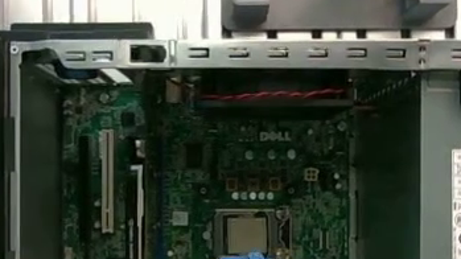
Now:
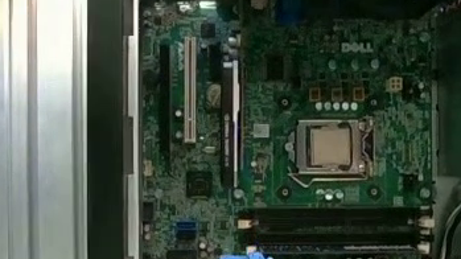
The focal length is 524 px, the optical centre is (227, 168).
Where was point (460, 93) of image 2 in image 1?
[371, 188]
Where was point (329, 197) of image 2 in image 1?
out of view
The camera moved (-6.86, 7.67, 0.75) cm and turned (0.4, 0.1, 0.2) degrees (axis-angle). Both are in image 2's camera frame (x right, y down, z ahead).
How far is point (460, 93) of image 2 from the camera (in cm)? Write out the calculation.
Same point in image 1: (371, 188)
Lens distortion: small
Without the rotation = (371, 188) rotated by (-0.4, -0.1, -0.2) degrees = (370, 191)
Shift in y = 191 - 93 = 98 px
Pixels from centre = 191 - 168 = 23 px
Depth = (focal length * move down - pixels from centre * move ahead) / shift = (524 * 7.67 - 23 * 0.75) / 98 = (4019.08 - 17.25) / 98 = 4001.83 / 98 = 40.8 cm
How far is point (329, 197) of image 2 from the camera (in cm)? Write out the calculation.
Same point in image 1: out of view, so can't triangulate
Estimated depth: about 43.1 cm
